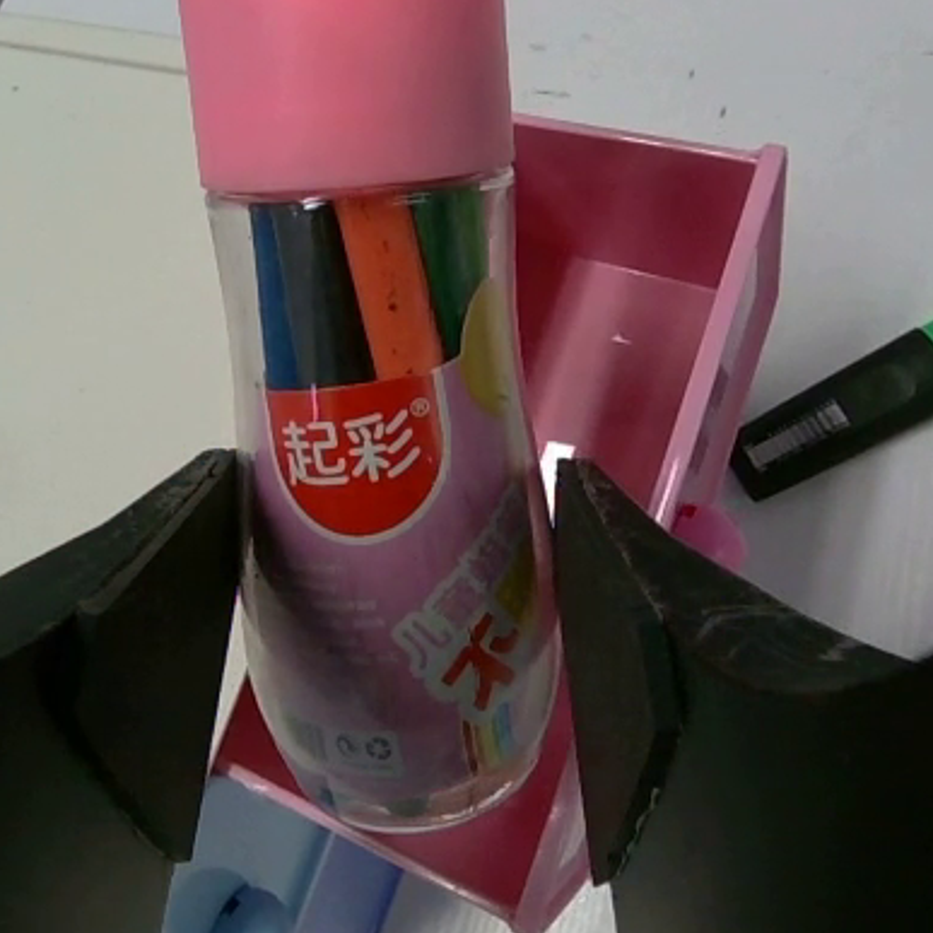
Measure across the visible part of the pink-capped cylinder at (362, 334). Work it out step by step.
Physical size ≈ 3.7 cm
Edge pixels: (233, 348), (511, 320)
Apparent size = √((511 − 233)² + (348 − 320)²) = 279 px
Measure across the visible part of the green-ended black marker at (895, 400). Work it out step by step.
Physical size ≈ 2.6 cm
Edge pixels: (872, 353), (909, 428)
Apparent size = √((909 − 872)² + (428 − 353)²) = 84 px
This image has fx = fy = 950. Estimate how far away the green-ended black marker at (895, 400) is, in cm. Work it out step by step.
Distance = focal length × physical size ÷ apparent size = 950 × 2.6 ÷ 84 = 29.4 cm
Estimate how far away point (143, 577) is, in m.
0.095
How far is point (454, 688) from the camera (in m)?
0.129
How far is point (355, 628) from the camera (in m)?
0.126
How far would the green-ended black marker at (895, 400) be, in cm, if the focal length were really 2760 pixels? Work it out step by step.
Distance = focal length × physical size ÷ apparent size = 2760 × 2.6 ÷ 84 = 85.4 cm
